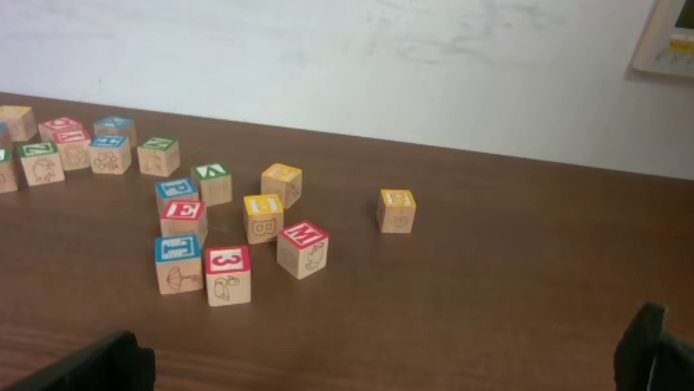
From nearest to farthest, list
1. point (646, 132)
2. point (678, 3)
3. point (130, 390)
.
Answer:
point (130, 390)
point (678, 3)
point (646, 132)

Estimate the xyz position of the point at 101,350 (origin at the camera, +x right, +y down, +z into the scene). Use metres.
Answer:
(-0.043, 0.027, 0.080)

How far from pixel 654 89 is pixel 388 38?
35.3 centimetres

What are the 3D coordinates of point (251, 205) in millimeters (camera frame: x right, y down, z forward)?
(-82, 9, 394)

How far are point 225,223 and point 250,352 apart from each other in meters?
0.150

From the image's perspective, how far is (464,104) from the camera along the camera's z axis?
1.946 ft

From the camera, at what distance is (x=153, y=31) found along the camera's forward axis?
570 mm

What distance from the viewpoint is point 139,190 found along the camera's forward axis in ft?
1.479

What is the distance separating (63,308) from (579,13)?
59.8 cm

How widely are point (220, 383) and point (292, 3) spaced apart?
0.435m

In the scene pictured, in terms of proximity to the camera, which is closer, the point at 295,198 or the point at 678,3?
the point at 295,198

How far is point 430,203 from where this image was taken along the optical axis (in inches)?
19.28

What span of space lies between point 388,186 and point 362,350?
0.238 meters

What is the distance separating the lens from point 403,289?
1.204 feet

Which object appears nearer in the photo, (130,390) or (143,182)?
(130,390)

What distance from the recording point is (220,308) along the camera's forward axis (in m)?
0.329

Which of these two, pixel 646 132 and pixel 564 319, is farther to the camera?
pixel 646 132

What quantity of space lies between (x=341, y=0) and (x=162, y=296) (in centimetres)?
39.0

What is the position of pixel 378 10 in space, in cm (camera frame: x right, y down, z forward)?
(3.9, -22.3, 53.9)

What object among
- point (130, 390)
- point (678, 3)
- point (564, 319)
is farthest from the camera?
point (678, 3)

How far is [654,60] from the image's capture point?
540mm

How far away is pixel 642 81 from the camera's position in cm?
56.1

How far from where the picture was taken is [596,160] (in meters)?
0.621
